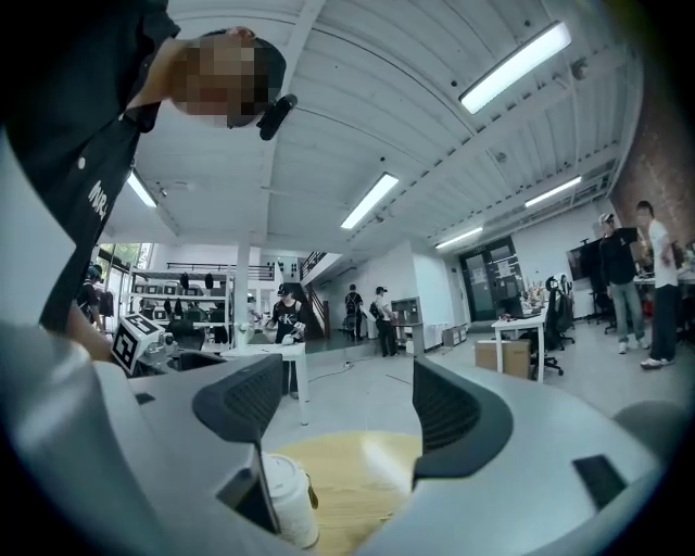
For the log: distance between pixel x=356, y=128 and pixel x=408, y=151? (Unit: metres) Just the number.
0.72
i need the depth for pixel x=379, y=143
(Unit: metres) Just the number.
1.58
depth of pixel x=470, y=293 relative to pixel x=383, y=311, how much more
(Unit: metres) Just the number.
0.66
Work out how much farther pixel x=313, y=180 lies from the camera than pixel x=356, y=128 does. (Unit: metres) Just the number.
0.72
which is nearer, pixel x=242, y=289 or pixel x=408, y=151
pixel x=408, y=151
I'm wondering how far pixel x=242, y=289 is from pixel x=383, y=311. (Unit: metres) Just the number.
3.17
